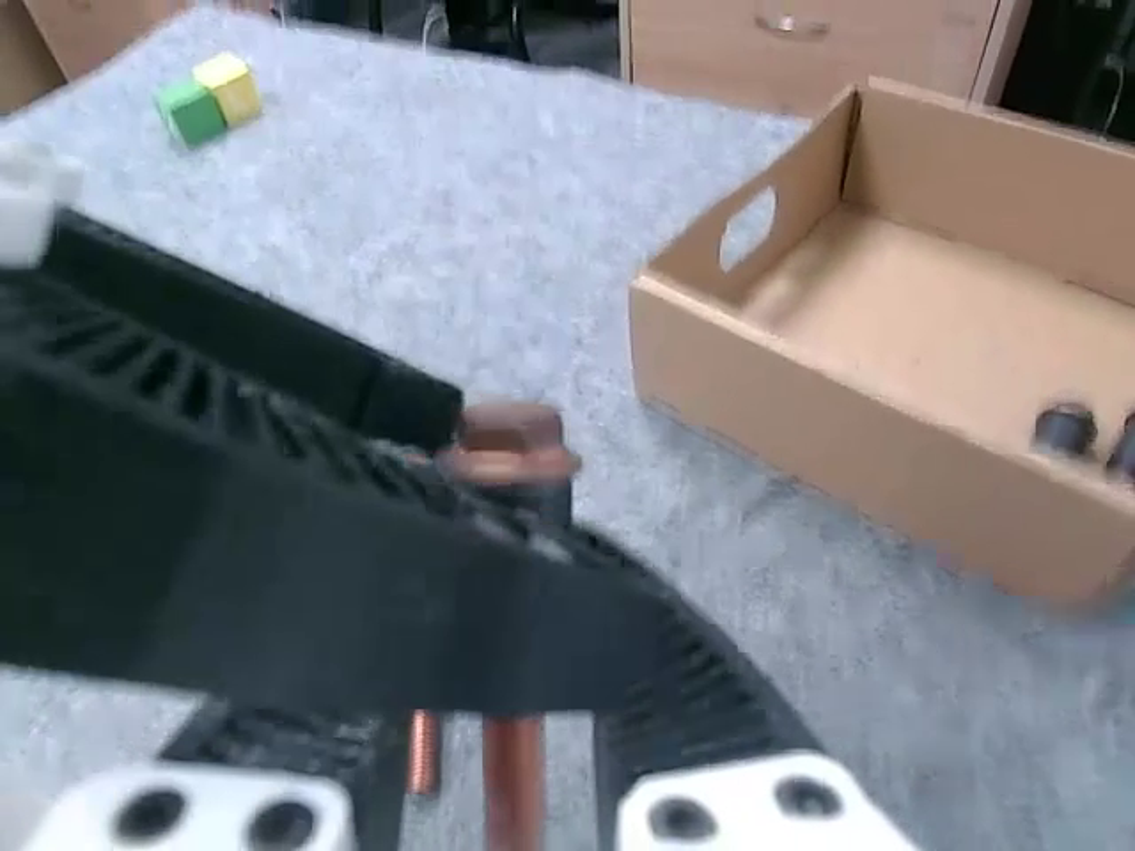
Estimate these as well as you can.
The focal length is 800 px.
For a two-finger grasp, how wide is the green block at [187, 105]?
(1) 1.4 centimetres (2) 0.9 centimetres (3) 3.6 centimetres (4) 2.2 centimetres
(3)
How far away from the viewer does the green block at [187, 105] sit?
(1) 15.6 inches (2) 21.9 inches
(2)
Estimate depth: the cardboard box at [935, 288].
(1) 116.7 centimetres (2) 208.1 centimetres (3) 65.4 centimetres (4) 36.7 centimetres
(4)
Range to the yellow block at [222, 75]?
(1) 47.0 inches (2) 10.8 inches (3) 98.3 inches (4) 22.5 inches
(4)
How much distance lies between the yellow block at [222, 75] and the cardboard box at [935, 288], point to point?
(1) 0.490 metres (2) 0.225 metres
(1)
